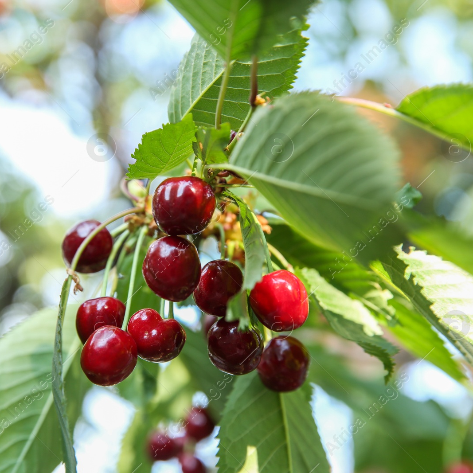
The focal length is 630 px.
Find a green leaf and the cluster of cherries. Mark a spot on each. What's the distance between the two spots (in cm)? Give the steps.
Green leaf: pixel (323, 172), depth ≈ 17.2 cm
Cluster of cherries: pixel (177, 287), depth ≈ 21.7 cm
Gap in the image plane ≈ 5.3 cm
Depth gap = 21.7 - 17.2 = 4.5 cm
Distance = √(gap in the image plane² + depth gap²) = √(5.3² + 4.5²) = 7.0 cm
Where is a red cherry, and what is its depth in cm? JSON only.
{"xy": [172, 268], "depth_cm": 21.3}
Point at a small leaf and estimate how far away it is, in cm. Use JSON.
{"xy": [349, 319], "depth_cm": 25.2}
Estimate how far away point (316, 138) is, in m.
0.17
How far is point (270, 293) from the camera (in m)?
0.21
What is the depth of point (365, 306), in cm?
26.4
